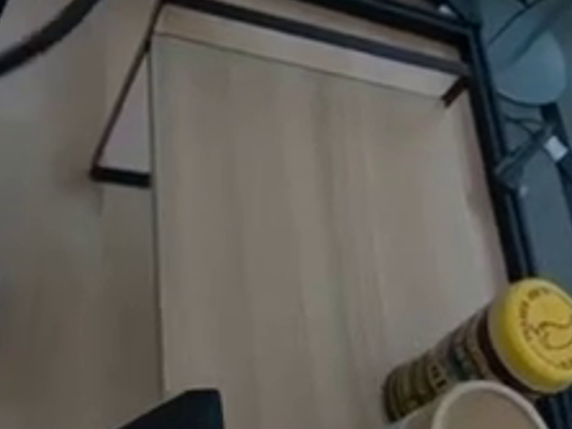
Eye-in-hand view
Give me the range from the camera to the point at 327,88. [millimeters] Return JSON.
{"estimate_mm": 527}

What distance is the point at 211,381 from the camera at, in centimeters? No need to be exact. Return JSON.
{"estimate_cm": 40}

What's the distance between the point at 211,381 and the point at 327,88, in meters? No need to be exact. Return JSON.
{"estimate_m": 0.21}

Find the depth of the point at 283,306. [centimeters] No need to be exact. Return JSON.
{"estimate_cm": 43}

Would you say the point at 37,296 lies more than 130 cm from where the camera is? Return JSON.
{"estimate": false}

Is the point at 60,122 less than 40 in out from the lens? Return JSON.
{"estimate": true}

